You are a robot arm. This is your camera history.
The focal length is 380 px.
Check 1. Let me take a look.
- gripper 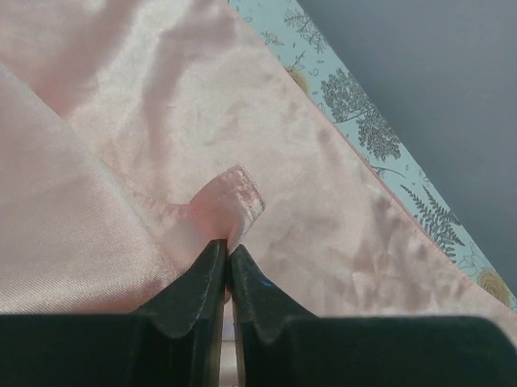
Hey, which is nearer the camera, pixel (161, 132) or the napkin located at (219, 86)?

pixel (161, 132)

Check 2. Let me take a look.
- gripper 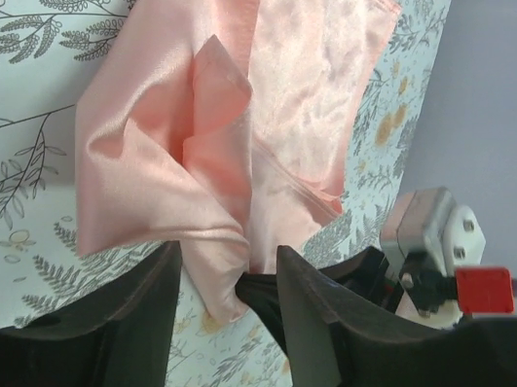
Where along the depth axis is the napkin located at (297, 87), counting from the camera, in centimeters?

~28.4 cm

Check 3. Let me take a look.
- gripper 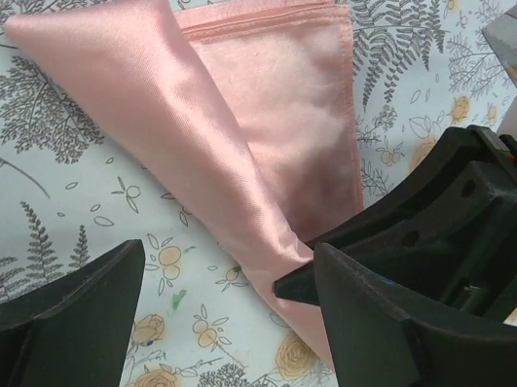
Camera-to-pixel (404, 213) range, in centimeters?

~19.7 cm

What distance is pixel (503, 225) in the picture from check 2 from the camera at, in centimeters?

~54.1 cm

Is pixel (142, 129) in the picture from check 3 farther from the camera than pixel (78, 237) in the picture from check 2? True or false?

true

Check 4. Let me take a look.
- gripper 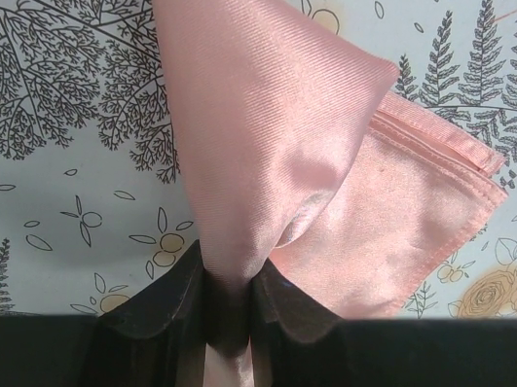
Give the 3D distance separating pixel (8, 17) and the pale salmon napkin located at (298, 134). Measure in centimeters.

~9.4 cm

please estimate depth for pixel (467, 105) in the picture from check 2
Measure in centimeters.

~52.9 cm

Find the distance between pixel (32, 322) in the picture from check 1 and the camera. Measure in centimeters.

~3.2 cm

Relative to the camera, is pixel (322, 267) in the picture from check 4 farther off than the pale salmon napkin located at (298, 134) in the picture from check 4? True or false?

true

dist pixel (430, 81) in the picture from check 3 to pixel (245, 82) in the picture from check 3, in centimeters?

~15.7 cm

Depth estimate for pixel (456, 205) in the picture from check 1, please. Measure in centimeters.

~36.5 cm

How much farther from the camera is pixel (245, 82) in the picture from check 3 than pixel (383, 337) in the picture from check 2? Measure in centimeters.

15.2 cm

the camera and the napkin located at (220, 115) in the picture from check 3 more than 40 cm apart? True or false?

false

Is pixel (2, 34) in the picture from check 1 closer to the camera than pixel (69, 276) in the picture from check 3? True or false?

false

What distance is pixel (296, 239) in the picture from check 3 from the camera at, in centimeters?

~20.9 cm

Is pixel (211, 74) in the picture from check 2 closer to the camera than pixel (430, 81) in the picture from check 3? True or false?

true

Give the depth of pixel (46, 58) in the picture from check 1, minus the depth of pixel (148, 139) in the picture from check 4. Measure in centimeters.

7.1 cm

